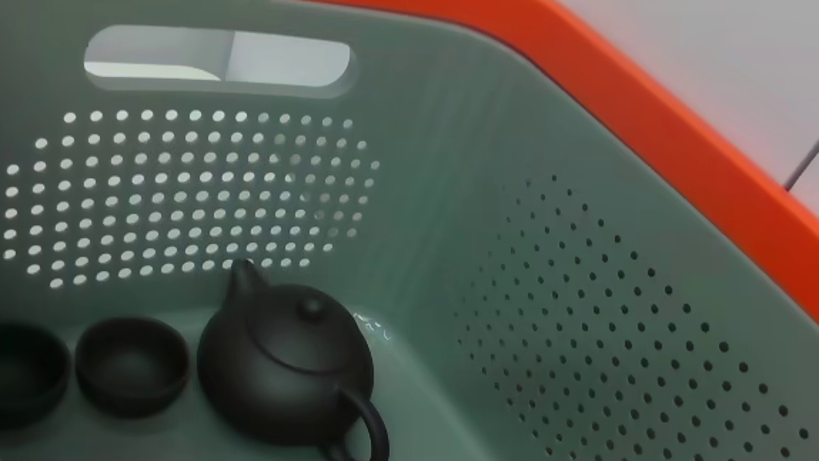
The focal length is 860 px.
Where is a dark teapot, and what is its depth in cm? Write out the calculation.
Pixel: (284, 358)
Endpoints: (206, 330), (369, 399)
Apparent size = sqrt((369 - 206)**2 + (399 - 330)**2) = 177 px
Actual size ~ 8.0 cm
Depth = focal length * actual size / apparent size = 860 * 8.0 / 177 = 38.9 cm
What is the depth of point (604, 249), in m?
0.35
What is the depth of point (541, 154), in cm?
36.5
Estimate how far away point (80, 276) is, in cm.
38.2
